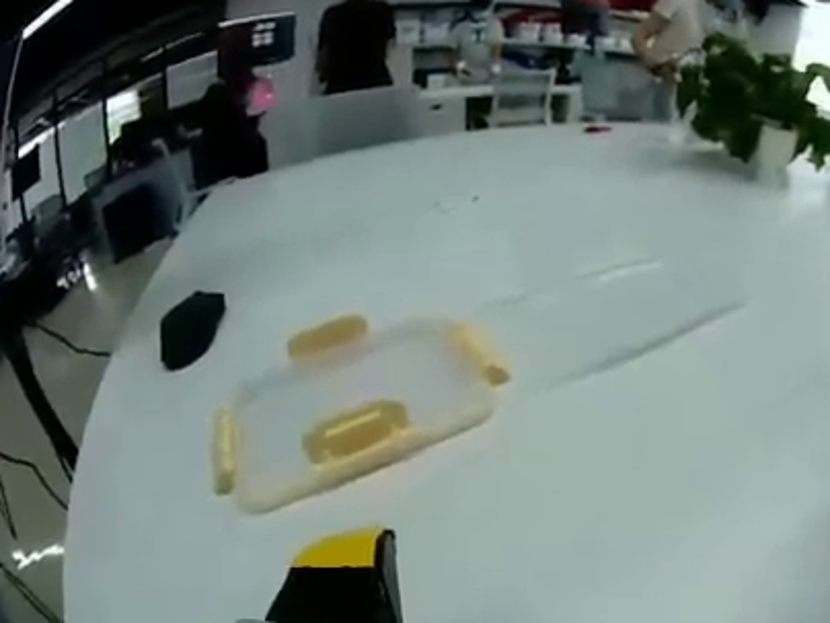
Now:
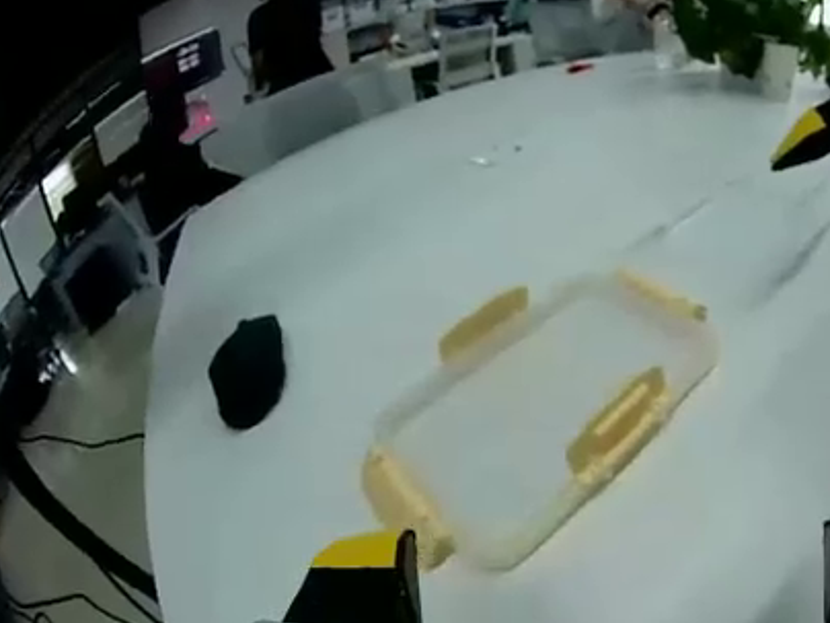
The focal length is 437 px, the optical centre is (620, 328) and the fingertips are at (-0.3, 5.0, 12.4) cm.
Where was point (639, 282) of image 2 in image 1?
[468, 337]
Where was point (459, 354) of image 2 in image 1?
[303, 357]
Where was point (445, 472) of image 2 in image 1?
[258, 437]
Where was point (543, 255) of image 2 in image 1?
[434, 295]
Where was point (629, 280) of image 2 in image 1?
[463, 333]
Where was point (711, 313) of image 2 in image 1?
[514, 378]
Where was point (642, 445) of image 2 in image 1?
[386, 463]
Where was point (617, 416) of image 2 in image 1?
[347, 428]
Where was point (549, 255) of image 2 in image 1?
[437, 296]
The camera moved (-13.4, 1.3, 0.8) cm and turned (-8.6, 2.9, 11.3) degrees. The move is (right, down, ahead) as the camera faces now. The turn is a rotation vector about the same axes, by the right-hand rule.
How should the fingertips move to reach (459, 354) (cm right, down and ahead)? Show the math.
In image 1: (303, 357)
Lens distortion: too large to triangulate
Depth by eye ≈ 22.0 cm
Right of the camera ≈ -8.5 cm
Down from the camera ≈ 1.4 cm
Offset = (right, down, depth) - fingertips = (-8.5, 1.4, 22.0) - (-0.3, 5.0, 12.4) = (-8.2, -3.6, 9.6) cm
Would closing now pinch that exact spot? no
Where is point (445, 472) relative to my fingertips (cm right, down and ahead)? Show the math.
In image 1: (258, 437)
Lens distortion: too large to triangulate
Depth by eye ≈ 18.7 cm
Right of the camera ≈ -8.3 cm
Down from the camera ≈ 6.8 cm
Offset = (right, down, depth) - fingertips = (-8.3, 6.8, 18.7) - (-0.3, 5.0, 12.4) = (-8.0, 1.8, 6.3) cm
Would closing now pinch that exact spot? no
